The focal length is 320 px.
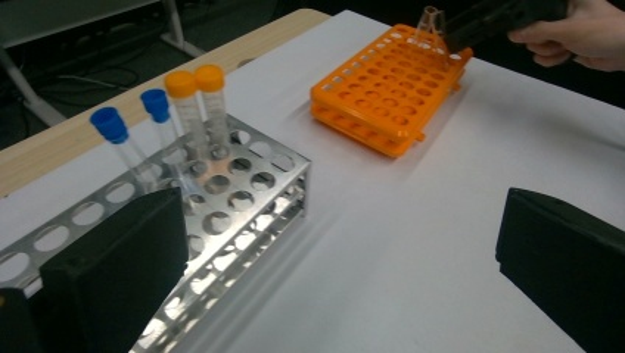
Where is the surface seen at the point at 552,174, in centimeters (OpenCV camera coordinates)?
(28.0, -0.2, 36.7)

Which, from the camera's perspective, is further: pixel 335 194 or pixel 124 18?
pixel 124 18

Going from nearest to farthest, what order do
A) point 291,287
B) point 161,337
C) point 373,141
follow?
point 161,337 < point 291,287 < point 373,141

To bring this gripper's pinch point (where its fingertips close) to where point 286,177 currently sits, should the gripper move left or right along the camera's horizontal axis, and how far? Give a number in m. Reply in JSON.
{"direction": "left", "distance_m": 0.029}

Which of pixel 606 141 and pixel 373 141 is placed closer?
pixel 373 141

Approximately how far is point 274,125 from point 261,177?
0.155 m

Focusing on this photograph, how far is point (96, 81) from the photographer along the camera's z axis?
151.0 centimetres

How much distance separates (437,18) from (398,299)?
329mm

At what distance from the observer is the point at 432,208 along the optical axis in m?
0.325

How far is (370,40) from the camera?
0.551 meters

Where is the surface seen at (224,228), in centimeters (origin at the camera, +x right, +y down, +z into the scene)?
(-5.8, 3.6, 21.5)

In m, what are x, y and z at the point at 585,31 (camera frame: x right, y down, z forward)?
(0.280, -0.148, 0.324)

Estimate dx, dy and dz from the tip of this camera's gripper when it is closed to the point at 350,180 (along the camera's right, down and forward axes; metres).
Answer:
(0.031, -0.002, 0.229)

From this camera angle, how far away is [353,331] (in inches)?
9.55

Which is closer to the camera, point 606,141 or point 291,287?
point 291,287

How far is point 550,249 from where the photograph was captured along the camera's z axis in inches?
2.79

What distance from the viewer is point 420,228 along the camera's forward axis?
30.8 centimetres

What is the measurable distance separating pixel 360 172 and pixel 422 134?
9.3 centimetres

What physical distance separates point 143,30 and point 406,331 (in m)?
2.172

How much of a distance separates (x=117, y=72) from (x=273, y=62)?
147.2cm

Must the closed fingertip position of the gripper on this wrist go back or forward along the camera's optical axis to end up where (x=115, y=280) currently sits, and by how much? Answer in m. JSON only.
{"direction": "back", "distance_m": 0.052}

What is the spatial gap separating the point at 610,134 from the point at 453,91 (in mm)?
209

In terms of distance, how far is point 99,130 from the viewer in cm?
18.9

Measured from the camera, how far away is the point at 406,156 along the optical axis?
0.371m

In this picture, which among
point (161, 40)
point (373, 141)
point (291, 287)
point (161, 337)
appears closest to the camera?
point (161, 337)

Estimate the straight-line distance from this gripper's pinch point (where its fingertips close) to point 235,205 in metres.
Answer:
0.136

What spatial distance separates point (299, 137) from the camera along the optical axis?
38.0 cm
